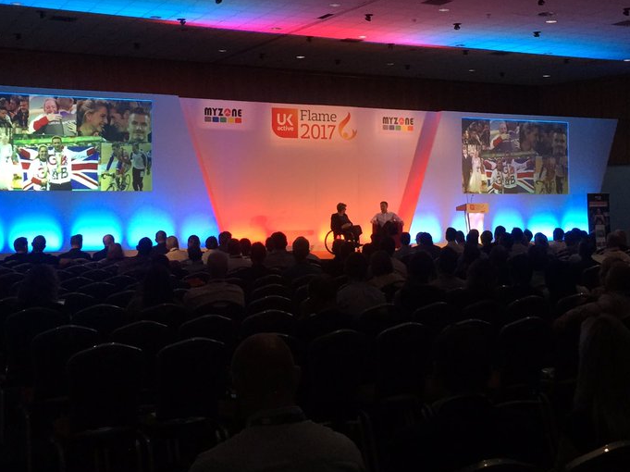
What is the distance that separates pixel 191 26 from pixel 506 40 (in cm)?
652

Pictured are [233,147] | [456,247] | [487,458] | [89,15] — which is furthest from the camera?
[233,147]

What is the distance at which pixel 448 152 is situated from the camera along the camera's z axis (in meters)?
21.1

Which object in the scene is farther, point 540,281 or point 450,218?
point 450,218

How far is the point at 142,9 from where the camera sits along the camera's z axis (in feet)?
48.9

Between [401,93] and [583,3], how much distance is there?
9440 mm

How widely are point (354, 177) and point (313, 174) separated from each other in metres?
1.09

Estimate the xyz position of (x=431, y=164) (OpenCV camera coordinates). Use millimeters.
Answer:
(2789, -1719, 20875)

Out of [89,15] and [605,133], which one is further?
[605,133]

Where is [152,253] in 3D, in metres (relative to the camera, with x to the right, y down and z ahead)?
(-1.95, 0.20, 10.59)

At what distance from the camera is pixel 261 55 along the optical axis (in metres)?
19.8

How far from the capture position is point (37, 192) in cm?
1714

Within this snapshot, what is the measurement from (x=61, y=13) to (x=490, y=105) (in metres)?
13.4

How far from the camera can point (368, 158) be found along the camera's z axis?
20.5 meters

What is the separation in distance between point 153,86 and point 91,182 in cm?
351

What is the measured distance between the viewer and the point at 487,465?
2.24 meters

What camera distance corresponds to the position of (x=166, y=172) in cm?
1828

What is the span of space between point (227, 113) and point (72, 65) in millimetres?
3713

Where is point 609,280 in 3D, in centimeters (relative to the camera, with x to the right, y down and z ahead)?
(203, 31, 606)

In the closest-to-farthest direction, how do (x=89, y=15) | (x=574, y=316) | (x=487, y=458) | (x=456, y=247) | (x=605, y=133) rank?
1. (x=487, y=458)
2. (x=574, y=316)
3. (x=456, y=247)
4. (x=89, y=15)
5. (x=605, y=133)

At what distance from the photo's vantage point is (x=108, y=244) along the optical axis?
12539 mm

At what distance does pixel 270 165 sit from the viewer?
19.3 meters
